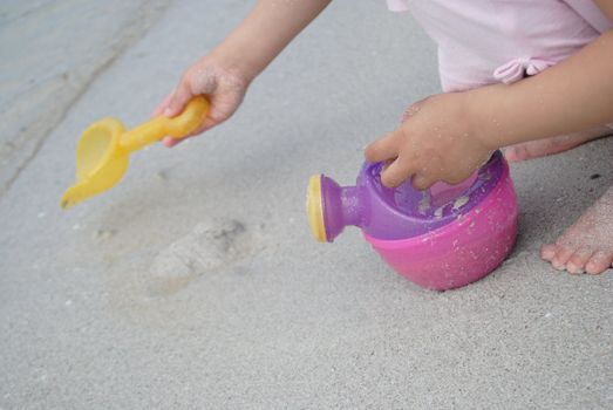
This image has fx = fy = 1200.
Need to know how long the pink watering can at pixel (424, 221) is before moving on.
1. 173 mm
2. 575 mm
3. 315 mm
1. 173 mm

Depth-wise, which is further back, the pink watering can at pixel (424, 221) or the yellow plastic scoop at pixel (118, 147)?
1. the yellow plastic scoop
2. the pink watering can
1. the yellow plastic scoop

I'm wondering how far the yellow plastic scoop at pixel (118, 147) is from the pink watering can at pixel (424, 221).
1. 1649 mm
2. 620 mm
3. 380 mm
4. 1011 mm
3. 380 mm

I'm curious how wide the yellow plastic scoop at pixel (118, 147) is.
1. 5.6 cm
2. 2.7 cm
1. 5.6 cm

